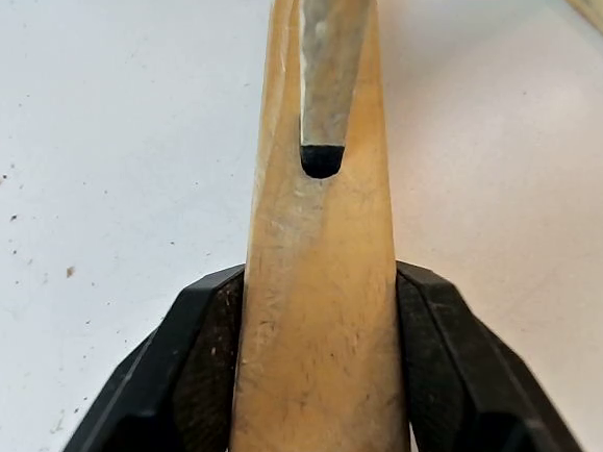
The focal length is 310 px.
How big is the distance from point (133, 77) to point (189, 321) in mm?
136

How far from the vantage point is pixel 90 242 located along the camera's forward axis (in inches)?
4.64

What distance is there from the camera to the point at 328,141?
0.083m

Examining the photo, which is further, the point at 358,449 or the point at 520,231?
the point at 520,231

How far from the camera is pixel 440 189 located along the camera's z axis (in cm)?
12.1

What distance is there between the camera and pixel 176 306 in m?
0.067

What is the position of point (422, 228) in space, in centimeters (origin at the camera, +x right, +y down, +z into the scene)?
(4.4, 0.1, 11.5)

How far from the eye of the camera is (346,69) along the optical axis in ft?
0.231

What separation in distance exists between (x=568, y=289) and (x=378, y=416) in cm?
8.6

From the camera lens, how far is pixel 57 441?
9.0 centimetres

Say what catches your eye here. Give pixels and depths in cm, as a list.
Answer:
- loose leg [320, 398]: 6.8 cm

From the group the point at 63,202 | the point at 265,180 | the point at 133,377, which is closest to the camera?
the point at 133,377

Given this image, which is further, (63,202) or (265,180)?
(63,202)

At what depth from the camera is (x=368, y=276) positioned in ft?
0.261

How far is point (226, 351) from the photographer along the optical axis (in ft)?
0.231

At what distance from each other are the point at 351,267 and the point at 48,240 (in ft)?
0.372

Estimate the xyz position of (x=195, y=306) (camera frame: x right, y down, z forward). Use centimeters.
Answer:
(-2.3, 1.7, 6.6)

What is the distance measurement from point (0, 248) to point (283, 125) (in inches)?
4.51
